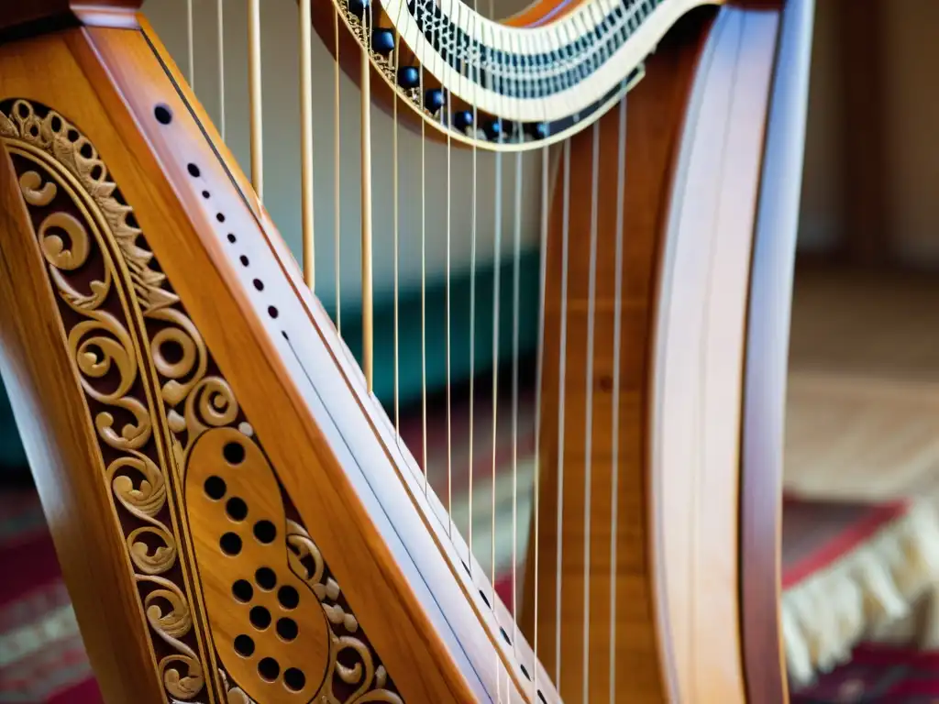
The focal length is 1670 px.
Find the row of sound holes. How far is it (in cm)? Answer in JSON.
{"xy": [219, 217], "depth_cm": 106.1}
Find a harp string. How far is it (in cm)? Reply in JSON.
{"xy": [561, 402], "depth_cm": 155.8}
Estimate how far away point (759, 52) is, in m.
1.565
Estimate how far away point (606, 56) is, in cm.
139.1
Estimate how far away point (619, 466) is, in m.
1.552
